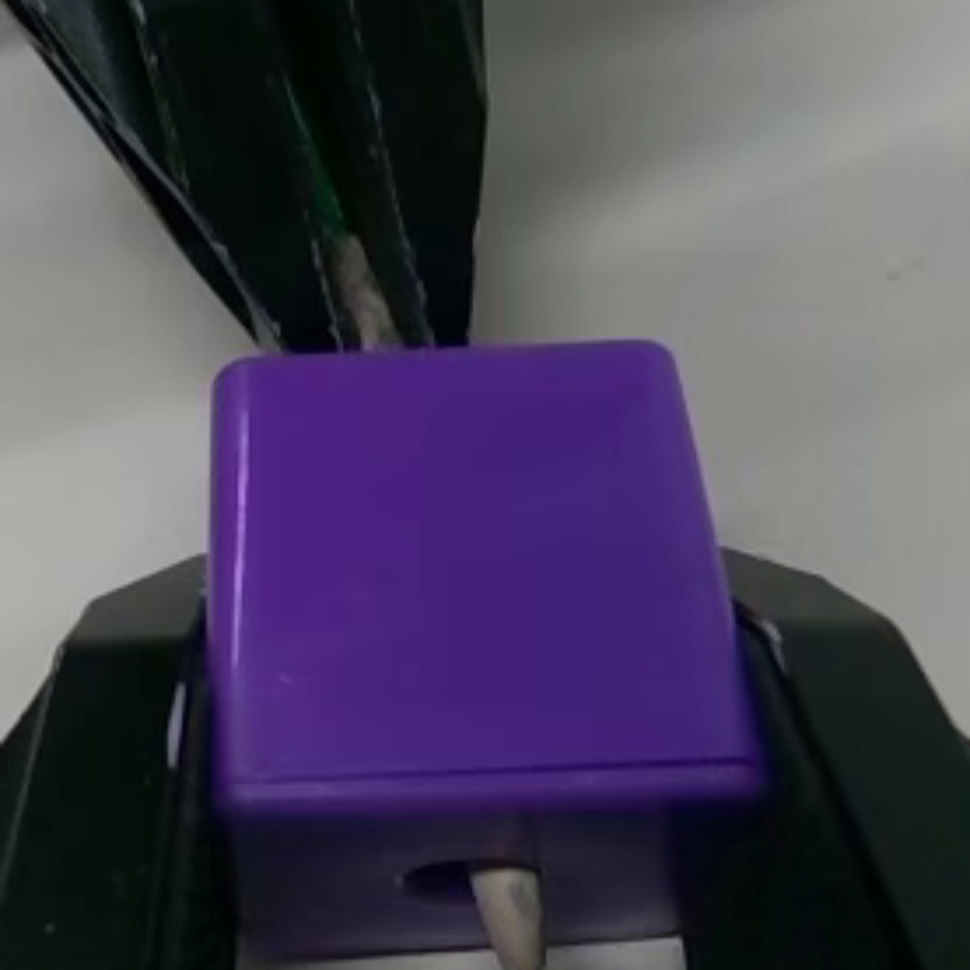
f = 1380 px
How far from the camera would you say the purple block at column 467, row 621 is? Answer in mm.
About 72 millimetres

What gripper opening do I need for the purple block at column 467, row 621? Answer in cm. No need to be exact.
About 3 centimetres

